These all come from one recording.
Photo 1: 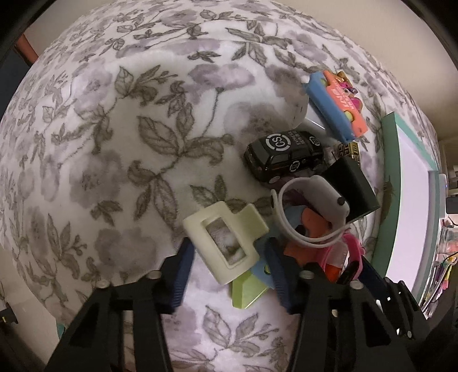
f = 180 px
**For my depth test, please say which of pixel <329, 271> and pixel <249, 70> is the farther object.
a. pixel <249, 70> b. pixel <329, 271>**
a

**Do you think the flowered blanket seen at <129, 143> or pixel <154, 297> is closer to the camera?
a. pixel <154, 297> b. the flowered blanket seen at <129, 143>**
a

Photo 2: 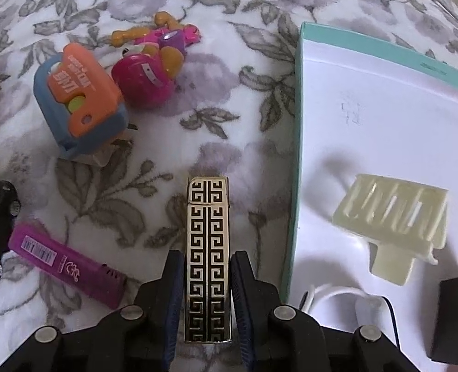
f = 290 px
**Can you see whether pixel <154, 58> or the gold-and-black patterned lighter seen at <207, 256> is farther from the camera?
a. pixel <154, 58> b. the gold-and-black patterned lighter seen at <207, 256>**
a

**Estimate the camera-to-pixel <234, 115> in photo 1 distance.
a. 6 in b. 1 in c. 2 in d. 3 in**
a

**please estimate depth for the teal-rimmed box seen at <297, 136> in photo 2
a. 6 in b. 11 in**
a

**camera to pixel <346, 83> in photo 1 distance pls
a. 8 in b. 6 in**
b

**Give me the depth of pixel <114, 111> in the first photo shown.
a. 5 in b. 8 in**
a

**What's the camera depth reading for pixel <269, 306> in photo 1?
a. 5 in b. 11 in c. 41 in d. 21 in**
a

